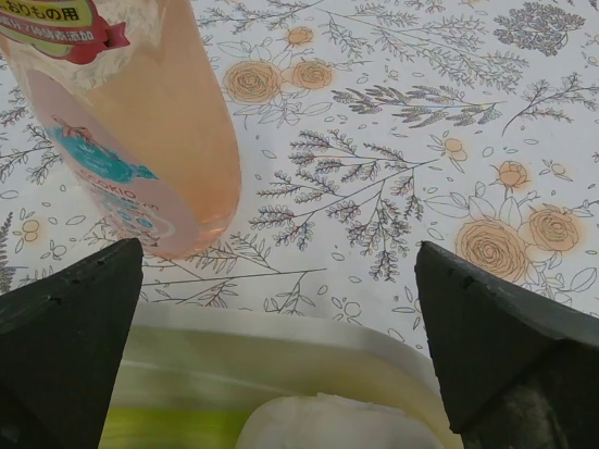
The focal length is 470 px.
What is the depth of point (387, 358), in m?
0.142
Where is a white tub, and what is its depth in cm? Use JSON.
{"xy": [363, 345], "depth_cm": 14.4}
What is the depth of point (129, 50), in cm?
13.1
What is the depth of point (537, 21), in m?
0.353
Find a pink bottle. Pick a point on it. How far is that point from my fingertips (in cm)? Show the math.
Where the fingertips would meet: at (274, 252), depth ≈ 14.9 cm
Pink bottle: at (135, 112), depth ≈ 15.0 cm
Forward = object depth − fingertip depth = 15.0 − 14.9 = 0.1 cm
Right of the fingertips ≈ -4.5 cm
Down from the fingertips ≈ -4.5 cm
Distance = √(forward² + right² + down²) = √(0.1² + (-4.5)² + (-4.5)²) = 6.4 cm
